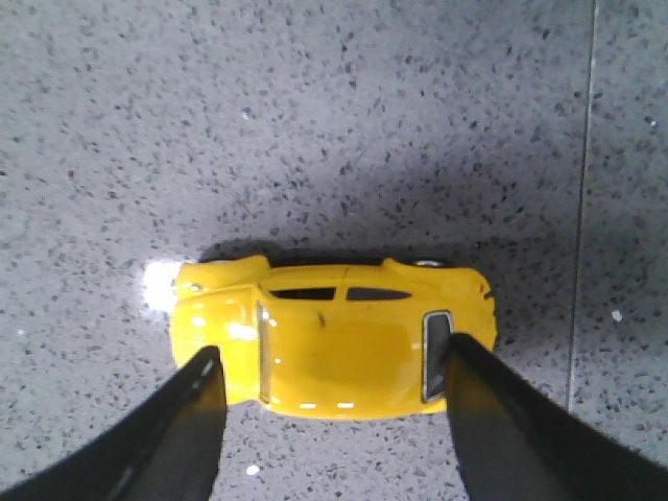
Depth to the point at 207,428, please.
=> It's 3.8in away.
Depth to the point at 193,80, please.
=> It's 6.8in away.
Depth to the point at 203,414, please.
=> It's 3.7in away.
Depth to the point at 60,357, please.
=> It's 7.6in away.
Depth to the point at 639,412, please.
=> It's 6.8in away.
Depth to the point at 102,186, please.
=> It's 7.1in away.
